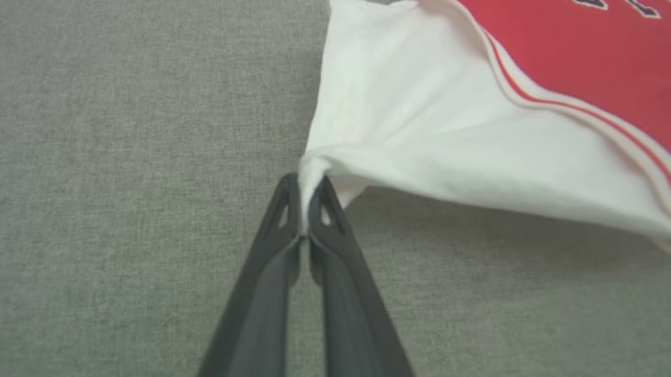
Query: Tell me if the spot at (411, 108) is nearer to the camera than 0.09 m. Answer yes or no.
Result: no
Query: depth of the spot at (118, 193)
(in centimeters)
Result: approximately 13.2 cm
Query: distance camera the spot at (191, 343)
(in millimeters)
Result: approximately 119 mm
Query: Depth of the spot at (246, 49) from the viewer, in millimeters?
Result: approximately 168 mm
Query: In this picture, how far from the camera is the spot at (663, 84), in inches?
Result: approximately 7.8 in
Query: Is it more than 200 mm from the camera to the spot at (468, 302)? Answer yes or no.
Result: no
